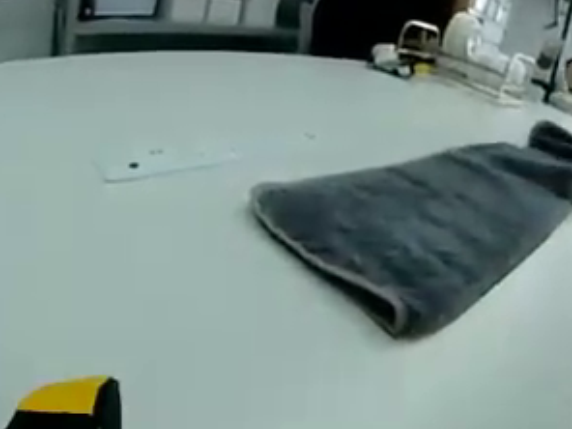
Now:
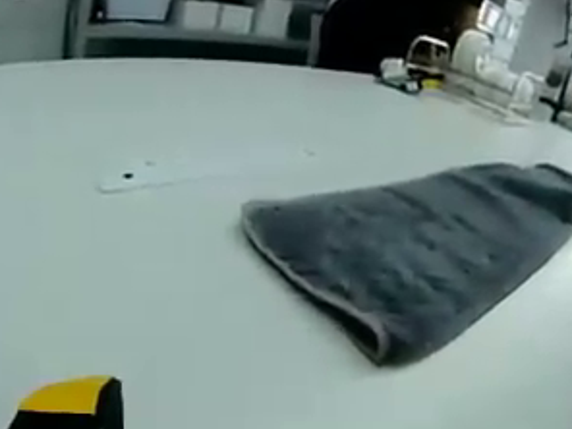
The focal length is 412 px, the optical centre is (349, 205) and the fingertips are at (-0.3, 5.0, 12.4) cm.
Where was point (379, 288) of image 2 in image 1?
[391, 264]
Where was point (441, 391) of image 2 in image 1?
[451, 367]
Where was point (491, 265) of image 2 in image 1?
[494, 240]
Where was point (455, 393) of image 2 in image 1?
[469, 363]
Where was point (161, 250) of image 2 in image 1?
[171, 235]
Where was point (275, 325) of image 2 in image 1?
[285, 306]
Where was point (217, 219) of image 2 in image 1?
[224, 203]
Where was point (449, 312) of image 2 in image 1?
[459, 284]
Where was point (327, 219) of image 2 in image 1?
[334, 199]
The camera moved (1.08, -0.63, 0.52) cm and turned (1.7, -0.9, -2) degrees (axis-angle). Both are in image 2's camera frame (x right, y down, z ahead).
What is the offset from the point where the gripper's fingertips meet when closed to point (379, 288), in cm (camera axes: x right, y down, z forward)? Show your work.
Same point in image 1: (391, 264)
Lens distortion: small
Without the rotation = (391, 264) rotated by (-1.7, 0.9, 2) degrees = (395, 278)
Parallax in x = 395 − 379 = 16 px
Pixels from centre = 395 − 349 = 46 px
Depth = (focal length × move right − pixels from centre × move ahead) ÷ parallax = (412 × 1.08 − 46 × 0.52) ÷ 16 = (444.96 − 23.92) ÷ 16 = 421.04 ÷ 16 = 26.3 cm
Right of the camera = (x − centre x) × depth ÷ focal length = (379 − 349) × 26.3 ÷ 412 = 1.9 cm
Down from the camera = (y − centre y) × depth ÷ focal length = (288 − 205) × 26.3 ÷ 412 = 5.3 cm
Offset = (right, down, depth) − fingertips = (1.9, 5.3, 26.3) − (-0.3, 5.0, 12.4) = (2.2, 0.3, 13.9) cm
Between the fingers? no
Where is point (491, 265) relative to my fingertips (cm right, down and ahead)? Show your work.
Same point in image 1: (494, 240)
Lens distortion: small
Without the rotation = (494, 240) rotated by (-1.7, 0.9, 2) degrees = (500, 258)
Parallax in x = 500 − 491 = 9 px, too small to triangulate
Depth ≈ 34.2 cm
Right of the camera ≈ 12.5 cm
Down from the camera ≈ 5.3 cm
Offset = (right, down, depth) − fingertips = (12.5, 5.3, 34.2) − (-0.3, 5.0, 12.4) = (12.8, 0.3, 21.8) cm
Between the fingers? no
